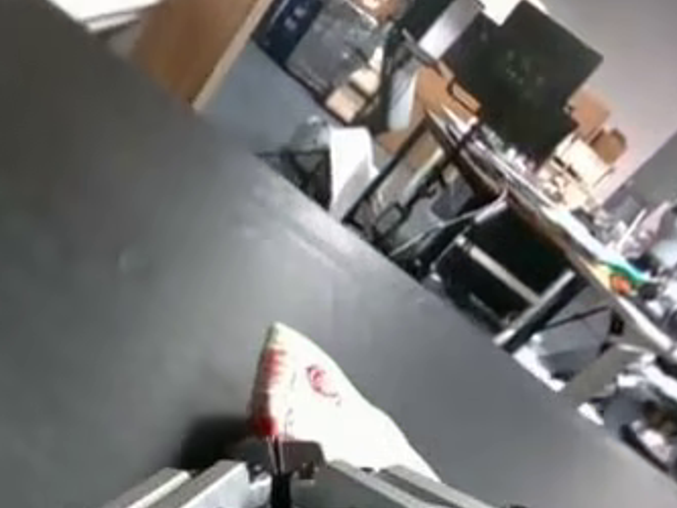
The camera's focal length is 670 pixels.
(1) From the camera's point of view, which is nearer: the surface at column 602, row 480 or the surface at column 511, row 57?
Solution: The surface at column 602, row 480 sits closer.
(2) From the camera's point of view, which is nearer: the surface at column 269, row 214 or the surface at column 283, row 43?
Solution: The surface at column 269, row 214 sits closer.
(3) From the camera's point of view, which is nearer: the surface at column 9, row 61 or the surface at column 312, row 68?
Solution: The surface at column 9, row 61 sits closer.
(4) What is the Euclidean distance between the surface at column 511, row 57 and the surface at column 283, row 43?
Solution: Close to 458.0 cm.
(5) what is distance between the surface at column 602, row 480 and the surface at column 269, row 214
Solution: It comes to 34.1 cm.
